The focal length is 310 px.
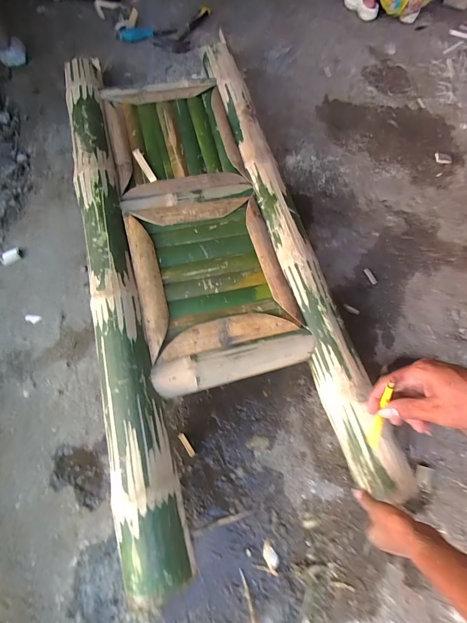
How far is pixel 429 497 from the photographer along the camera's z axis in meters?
0.627

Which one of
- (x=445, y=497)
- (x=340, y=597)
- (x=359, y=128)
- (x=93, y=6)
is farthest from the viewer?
(x=93, y=6)

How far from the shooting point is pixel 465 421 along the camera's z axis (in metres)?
0.302

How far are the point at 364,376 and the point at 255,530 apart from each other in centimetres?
37.7

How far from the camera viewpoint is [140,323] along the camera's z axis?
59.8cm

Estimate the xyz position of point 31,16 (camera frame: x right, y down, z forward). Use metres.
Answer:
(-0.773, -1.129, 1.172)

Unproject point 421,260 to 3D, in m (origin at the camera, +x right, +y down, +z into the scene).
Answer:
(0.516, -0.141, 0.838)

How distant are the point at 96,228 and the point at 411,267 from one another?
799 millimetres

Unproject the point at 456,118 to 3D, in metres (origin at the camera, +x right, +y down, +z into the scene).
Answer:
(0.786, -0.681, 1.080)

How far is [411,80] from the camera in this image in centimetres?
113.9

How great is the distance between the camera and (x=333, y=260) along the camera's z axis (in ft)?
2.713

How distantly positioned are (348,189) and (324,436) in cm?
70.2

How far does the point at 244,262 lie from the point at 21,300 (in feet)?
1.833

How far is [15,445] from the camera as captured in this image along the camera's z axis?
0.641 m

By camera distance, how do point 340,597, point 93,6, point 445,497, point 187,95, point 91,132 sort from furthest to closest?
point 93,6
point 187,95
point 91,132
point 445,497
point 340,597

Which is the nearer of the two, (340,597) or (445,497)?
(340,597)

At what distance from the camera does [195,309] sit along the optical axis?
2.118ft

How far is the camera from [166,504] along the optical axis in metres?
0.491

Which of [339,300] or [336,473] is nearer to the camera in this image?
[336,473]

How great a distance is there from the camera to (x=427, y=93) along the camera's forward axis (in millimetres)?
1111

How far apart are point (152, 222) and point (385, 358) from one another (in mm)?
634

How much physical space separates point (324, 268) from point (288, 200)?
205mm

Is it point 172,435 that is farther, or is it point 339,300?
point 339,300
